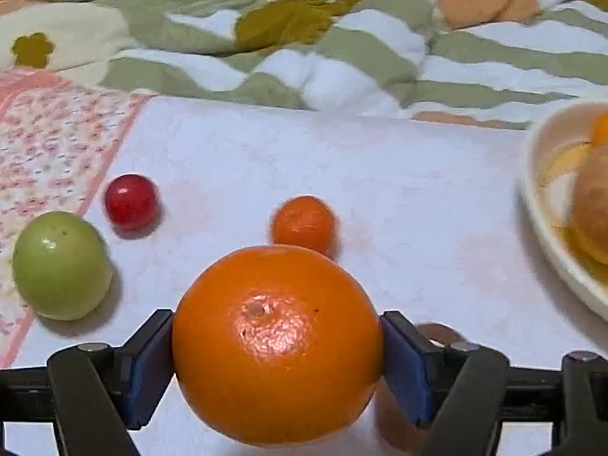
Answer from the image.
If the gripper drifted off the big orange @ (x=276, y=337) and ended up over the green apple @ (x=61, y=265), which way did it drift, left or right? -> left
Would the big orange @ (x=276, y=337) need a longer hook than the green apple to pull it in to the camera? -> no
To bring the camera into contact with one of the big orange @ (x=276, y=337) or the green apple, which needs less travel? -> the big orange
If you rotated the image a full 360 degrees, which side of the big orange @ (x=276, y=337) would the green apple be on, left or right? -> left
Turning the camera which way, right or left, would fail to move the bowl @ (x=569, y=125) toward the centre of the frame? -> left
